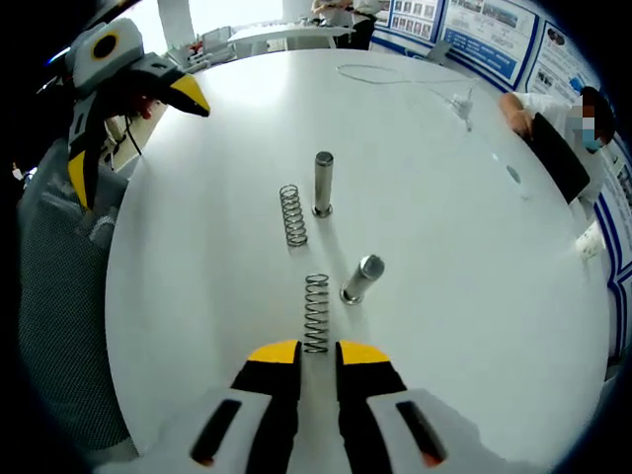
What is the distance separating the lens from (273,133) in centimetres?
22.3

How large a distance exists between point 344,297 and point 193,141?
0.908 ft

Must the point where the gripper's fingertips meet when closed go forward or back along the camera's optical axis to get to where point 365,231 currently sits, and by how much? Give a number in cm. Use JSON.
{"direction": "forward", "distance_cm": 3.9}

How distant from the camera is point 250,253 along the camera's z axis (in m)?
0.155

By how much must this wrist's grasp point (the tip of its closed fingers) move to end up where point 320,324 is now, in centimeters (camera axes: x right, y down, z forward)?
(-0.3, -0.8, 0.7)

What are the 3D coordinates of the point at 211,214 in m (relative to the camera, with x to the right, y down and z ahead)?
(-0.098, -0.026, 0.170)

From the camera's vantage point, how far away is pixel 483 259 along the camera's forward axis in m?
0.155

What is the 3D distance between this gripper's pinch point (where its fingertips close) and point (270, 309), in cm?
4.3

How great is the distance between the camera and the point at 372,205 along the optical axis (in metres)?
0.176

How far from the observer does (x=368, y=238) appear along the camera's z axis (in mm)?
162

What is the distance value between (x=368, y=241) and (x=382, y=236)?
0.51 inches

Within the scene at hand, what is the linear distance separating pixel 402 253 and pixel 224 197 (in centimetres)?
16.5

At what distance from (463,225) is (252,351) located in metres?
0.215

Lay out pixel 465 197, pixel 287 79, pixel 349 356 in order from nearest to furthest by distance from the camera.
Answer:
pixel 349 356 < pixel 465 197 < pixel 287 79

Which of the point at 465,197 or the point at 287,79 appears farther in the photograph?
the point at 287,79

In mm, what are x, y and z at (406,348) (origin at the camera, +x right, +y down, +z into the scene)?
(61, 74, 125)

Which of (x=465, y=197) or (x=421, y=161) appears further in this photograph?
(x=421, y=161)

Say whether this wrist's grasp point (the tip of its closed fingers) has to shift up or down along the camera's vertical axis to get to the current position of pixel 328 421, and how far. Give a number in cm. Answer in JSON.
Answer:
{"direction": "down", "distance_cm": 5.7}

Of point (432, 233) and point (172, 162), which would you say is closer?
point (432, 233)

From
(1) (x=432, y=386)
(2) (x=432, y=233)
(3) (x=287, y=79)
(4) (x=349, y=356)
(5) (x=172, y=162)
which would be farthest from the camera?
(3) (x=287, y=79)

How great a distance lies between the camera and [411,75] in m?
0.382

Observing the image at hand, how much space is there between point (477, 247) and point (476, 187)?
9.1 centimetres

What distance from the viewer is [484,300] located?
13.7 cm

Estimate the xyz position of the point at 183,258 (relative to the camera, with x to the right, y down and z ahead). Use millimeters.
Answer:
(-117, 12, 151)

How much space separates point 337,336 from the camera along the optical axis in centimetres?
12.9

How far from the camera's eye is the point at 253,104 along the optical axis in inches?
10.43

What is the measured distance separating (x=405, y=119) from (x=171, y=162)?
0.334 m
